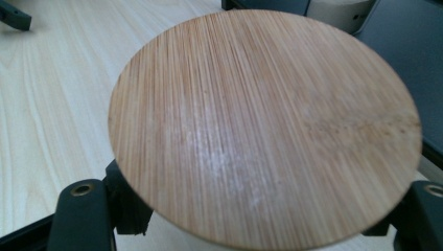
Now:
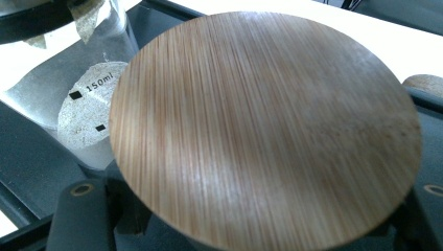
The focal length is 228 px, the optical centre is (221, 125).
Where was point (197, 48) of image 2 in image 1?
moved
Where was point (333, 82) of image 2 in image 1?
moved
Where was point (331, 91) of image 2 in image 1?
moved
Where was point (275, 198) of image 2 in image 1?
moved
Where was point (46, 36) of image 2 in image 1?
out of view
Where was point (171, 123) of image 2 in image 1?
moved
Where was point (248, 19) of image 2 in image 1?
moved
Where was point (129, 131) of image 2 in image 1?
moved
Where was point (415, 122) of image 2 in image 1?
on the gripper
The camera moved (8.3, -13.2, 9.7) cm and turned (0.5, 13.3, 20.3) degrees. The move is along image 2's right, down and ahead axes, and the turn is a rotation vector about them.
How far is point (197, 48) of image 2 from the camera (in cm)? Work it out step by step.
Same point in image 1: it moved, so can't triangulate
Estimated depth ≈ 5.7 cm
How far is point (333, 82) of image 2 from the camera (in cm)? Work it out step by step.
Same point in image 1: it moved, so can't triangulate
Estimated depth ≈ 4.9 cm
